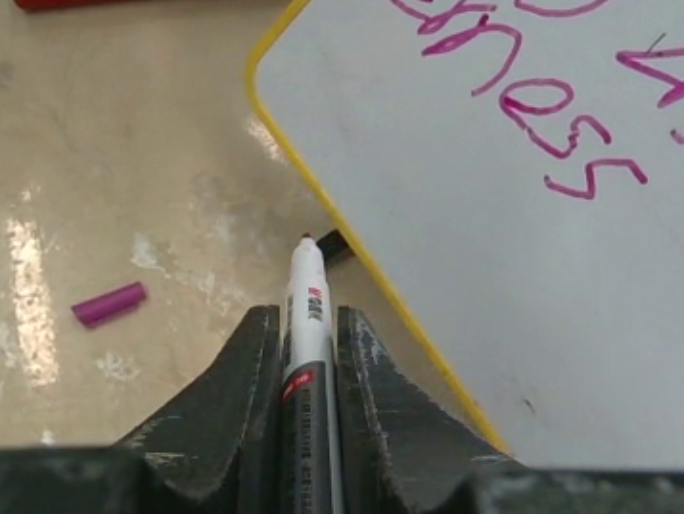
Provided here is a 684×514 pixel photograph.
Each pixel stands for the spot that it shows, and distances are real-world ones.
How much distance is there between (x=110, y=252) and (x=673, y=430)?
316mm

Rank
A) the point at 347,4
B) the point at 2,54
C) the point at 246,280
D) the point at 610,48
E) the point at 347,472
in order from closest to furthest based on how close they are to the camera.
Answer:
the point at 347,472, the point at 610,48, the point at 347,4, the point at 246,280, the point at 2,54

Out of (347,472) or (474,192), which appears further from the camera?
(474,192)

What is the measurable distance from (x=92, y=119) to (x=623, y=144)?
337 millimetres

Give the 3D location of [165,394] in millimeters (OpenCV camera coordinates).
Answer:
(-99, 77, 422)

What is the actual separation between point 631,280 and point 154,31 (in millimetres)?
364

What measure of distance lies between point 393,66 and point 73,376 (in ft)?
0.83

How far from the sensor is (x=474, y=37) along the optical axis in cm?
28.5

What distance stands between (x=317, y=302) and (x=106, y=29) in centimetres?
41.6

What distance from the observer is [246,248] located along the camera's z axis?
18.04 inches

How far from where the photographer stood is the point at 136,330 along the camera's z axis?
43.3cm

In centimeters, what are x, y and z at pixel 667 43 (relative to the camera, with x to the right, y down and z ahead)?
(10.9, -7.2, 25.3)

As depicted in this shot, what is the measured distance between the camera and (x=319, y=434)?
11.0cm

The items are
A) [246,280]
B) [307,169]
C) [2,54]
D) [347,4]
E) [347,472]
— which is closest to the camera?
[347,472]

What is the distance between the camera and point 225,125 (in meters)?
0.49

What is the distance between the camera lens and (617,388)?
29.6cm

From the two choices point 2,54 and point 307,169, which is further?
point 2,54

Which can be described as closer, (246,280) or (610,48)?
(610,48)

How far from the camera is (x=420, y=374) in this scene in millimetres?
443

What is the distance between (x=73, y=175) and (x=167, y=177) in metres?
0.06

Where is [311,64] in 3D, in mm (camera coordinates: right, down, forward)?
(-14, -84, 328)

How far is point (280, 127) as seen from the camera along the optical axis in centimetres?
34.6

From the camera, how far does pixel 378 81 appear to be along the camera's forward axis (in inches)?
12.24
